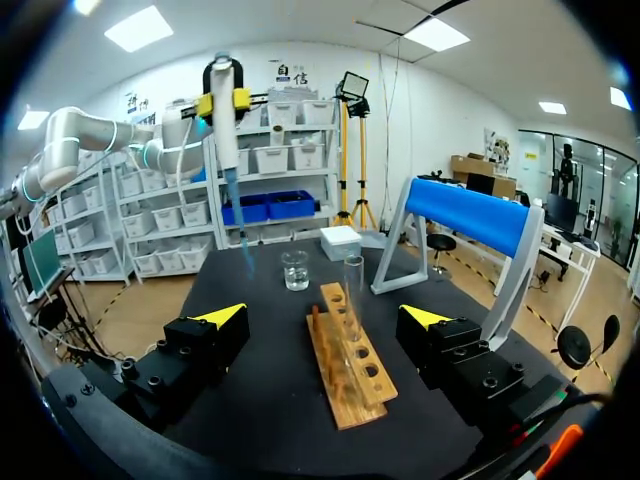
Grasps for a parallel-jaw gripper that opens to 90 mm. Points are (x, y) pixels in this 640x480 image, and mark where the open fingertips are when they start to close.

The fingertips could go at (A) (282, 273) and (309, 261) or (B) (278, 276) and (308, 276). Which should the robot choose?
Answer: A

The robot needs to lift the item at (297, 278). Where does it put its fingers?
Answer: [[279, 268], [312, 264]]

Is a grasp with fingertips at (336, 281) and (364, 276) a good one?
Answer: Yes

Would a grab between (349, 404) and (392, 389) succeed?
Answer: No

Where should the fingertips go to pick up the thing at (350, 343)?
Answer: [[325, 278], [378, 277]]

